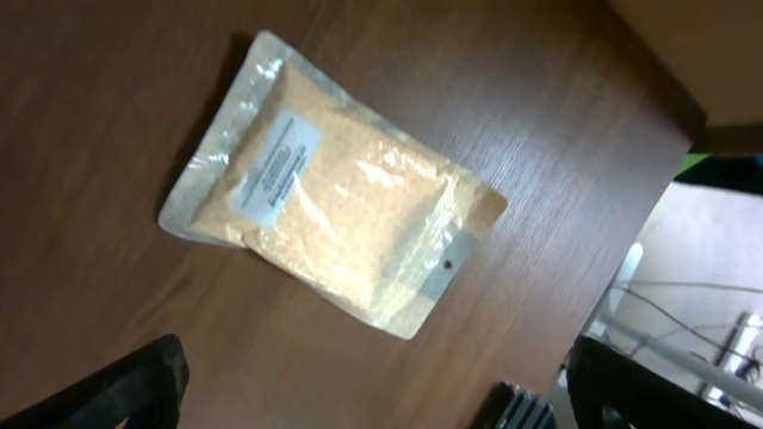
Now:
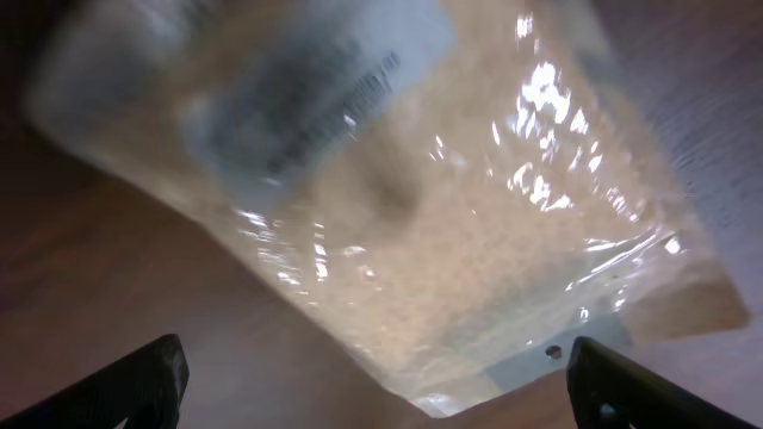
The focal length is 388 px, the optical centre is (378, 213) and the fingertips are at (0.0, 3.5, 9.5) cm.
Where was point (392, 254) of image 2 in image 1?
[337, 230]
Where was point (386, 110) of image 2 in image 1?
[307, 166]
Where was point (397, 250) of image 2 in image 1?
[338, 228]
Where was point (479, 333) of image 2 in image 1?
[399, 263]
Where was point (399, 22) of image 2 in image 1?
[300, 134]
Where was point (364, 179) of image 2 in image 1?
[310, 197]
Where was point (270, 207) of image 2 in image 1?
[275, 225]
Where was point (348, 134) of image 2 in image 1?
[297, 180]
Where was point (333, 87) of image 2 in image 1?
[285, 165]
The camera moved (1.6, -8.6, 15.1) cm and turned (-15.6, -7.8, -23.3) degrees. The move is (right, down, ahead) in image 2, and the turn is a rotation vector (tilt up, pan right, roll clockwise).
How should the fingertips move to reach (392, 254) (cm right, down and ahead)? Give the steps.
In image 1: (337, 230)
Lens distortion: small
Corrected for the turn = (337, 230) rotated by (15.6, 7.8, 23.3) degrees = (407, 118)
Disparity in y = 118 - 254 = -136 px
Pixels from centre = 118 - 213 = -95 px
Depth = (focal length · move down - pixels from centre · move ahead) / disparity = (388 · (-8.6) - (-95) · 15.1) / (-136) = (-3336.8 - (-1434.5)) / (-136) = -1902.3 / (-136) = 14.0 cm
Right of the camera = (x - centre x) · depth / focal length = (392 - 378) · 14.0 / 388 = 0.5 cm
Down from the camera = (y - centre y) · depth / focal length = (254 - 213) · 14.0 / 388 = 1.5 cm
From the fingertips = (right, down, depth) - fingertips = (0.5, 1.5, 14.0) - (0.0, 3.5, 9.5) = (0.5, -2.0, 4.5) cm
Between the fingers? no
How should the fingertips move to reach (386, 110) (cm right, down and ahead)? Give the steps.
In image 1: (307, 166)
Lens distortion: small
Corrected for the turn = (307, 166) rotated by (15.6, 7.8, 23.3) degrees = (404, 40)
Disparity in y = 40 - 110 = -70 px
Pixels from centre = 40 - 213 = -173 px
Depth = (focal length · move down - pixels from centre · move ahead) / disparity = (388 · (-8.6) - (-173) · 15.1) / (-70) = (-3336.8 - (-2612.3)) / (-70) = -724.5 / (-70) = 10.3 cm
Right of the camera = (x - centre x) · depth / focal length = (386 - 378) · 10.3 / 388 = 0.2 cm
Down from the camera = (y - centre y) · depth / focal length = (110 - 213) · 10.3 / 388 = -2.7 cm
From the fingertips = (right, down, depth) - fingertips = (0.2, -2.7, 10.3) - (0.0, 3.5, 9.5) = (0.2, -6.2, 0.8) cm
Between the fingers? no
